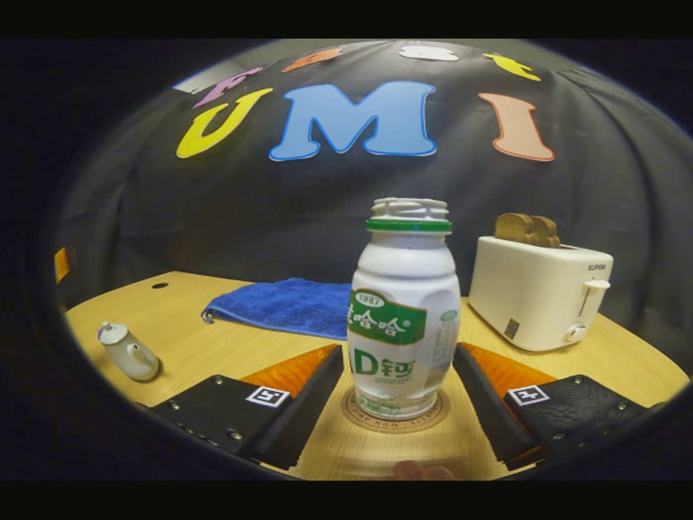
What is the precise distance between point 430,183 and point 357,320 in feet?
1.196

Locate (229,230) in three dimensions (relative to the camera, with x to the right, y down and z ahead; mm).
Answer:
(-307, -91, 496)

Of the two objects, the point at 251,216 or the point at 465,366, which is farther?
the point at 251,216

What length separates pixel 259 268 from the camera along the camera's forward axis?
502mm

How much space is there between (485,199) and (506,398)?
0.415 metres

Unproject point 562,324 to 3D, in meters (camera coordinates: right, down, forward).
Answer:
(0.259, 0.084, 0.148)

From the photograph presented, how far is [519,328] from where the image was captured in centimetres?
20.0

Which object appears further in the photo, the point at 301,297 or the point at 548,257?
the point at 301,297

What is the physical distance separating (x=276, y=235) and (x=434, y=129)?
42.2cm

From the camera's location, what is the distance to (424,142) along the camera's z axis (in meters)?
0.348

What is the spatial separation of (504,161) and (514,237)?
0.679 feet

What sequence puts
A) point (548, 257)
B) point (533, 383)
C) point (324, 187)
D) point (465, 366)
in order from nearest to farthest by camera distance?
point (533, 383), point (465, 366), point (548, 257), point (324, 187)

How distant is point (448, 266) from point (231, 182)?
1.839 feet

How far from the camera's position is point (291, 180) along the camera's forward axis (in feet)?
1.398

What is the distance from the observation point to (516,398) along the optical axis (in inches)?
1.83

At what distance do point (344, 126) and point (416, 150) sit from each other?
0.531ft

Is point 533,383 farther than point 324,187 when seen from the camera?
No

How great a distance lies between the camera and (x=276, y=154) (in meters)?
0.415

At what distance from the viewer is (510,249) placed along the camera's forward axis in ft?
0.796

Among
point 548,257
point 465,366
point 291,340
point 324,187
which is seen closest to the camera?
point 465,366

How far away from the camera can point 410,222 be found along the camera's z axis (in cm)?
9.0

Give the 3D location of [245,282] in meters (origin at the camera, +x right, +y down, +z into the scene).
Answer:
(-0.258, 0.057, 0.499)

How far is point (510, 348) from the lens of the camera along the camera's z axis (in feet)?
0.661
